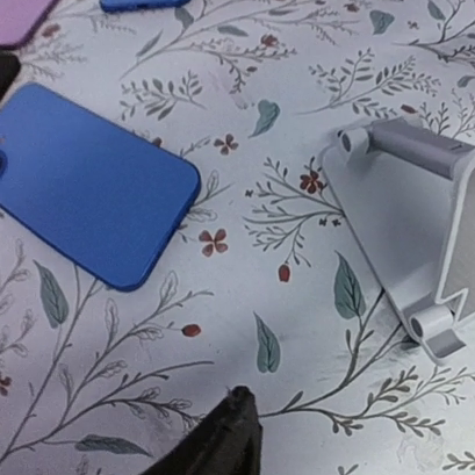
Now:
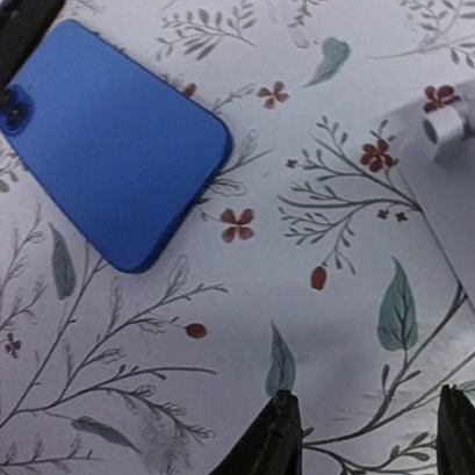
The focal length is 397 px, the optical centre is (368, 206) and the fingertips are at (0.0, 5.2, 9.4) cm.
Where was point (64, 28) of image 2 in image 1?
[28, 90]
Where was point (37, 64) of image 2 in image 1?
[5, 121]
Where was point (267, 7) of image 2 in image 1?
[210, 78]
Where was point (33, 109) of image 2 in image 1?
[7, 159]
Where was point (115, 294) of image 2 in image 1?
[111, 313]
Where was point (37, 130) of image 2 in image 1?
[17, 176]
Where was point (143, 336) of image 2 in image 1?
[142, 344]
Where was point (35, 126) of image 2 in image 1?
[12, 173]
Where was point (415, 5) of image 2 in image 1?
[322, 73]
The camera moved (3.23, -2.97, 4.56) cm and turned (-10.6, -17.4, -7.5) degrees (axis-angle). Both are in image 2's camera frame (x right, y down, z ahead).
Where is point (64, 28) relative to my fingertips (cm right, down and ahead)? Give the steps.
Match in image 1: (28, 90)
Lens distortion: noticeable, but triangulation still works here
Without the rotation = (28, 90) rotated by (10.6, 17.4, 7.5) degrees = (201, 1)
Parallax in x = 201 - 64 = 137 px
Pixels from centre = 201 - 368 = -167 px
Depth = (focal length × move right - pixels from centre × move ahead) / parallax = (397 × 3.23 - (-167) × 4.56) / 137 = (1282.31 - (-761.52)) / 137 = 2043.83 / 137 = 14.9 cm
Right of the camera ≈ -15.7 cm
Down from the camera ≈ -9.2 cm
Offset = (right, down, depth) - fingertips = (-15.7, -9.2, 14.9) - (0.0, 5.2, 9.4) = (-15.7, -14.4, 5.5) cm
Is that point where the fingertips would close? no
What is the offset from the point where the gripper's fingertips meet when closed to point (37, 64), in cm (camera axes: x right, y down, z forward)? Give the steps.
Match in image 1: (5, 121)
Lens distortion: noticeable, but triangulation still works here
Without the rotation = (5, 121) rotated by (10.6, 17.4, 7.5) degrees = (184, 30)
Parallax in x = 184 - 37 = 147 px
Pixels from centre = 184 - 368 = -184 px
Depth = (focal length × move right - pixels from centre × move ahead) / parallax = (397 × 3.23 - (-184) × 4.56) / 147 = (1282.31 - (-839.04)) / 147 = 2121.35 / 147 = 14.4 cm
Right of the camera ≈ -16.8 cm
Down from the camera ≈ -7.2 cm
Offset = (right, down, depth) - fingertips = (-16.8, -7.2, 14.4) - (0.0, 5.2, 9.4) = (-16.8, -12.4, 5.0) cm
Is that point where the fingertips would close? no
